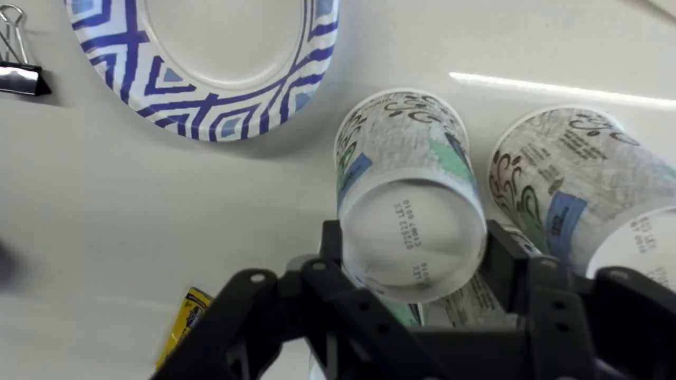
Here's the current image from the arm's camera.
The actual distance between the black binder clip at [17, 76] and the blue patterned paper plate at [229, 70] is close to 0.14 m.
